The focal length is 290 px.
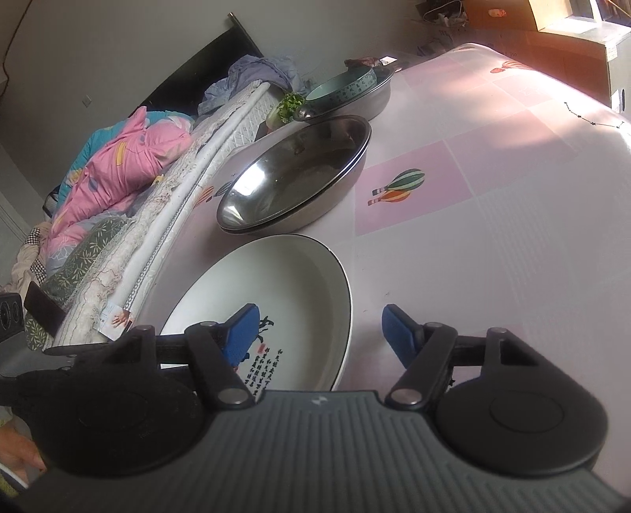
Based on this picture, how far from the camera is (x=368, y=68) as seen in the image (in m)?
0.381

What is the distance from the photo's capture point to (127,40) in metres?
1.430

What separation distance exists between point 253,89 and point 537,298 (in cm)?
140.9

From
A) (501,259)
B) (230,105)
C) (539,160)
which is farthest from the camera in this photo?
(230,105)

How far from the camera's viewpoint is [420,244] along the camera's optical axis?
0.194m

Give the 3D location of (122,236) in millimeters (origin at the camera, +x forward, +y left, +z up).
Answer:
(480, 379, 8)

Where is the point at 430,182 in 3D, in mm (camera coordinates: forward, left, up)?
(231, -94, 49)

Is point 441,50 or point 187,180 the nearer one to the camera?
point 187,180

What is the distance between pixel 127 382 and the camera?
5.2cm

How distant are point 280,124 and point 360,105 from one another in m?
0.354

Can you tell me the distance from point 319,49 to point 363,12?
0.382 metres

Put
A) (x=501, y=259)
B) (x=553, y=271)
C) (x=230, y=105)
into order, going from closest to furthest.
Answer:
(x=553, y=271) < (x=501, y=259) < (x=230, y=105)

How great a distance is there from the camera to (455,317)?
14.5cm

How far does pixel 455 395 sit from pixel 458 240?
145 mm

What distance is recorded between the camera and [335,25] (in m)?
1.465

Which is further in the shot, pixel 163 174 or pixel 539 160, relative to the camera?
pixel 163 174

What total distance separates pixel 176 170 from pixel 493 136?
0.711 meters

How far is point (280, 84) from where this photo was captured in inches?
55.38

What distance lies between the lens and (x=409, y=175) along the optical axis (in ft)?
0.821

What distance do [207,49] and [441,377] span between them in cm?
209.7

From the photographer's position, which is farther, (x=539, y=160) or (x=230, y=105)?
(x=230, y=105)

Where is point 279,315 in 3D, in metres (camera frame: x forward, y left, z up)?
(0.193, 0.026, -0.050)

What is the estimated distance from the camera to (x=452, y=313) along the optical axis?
5.82 inches
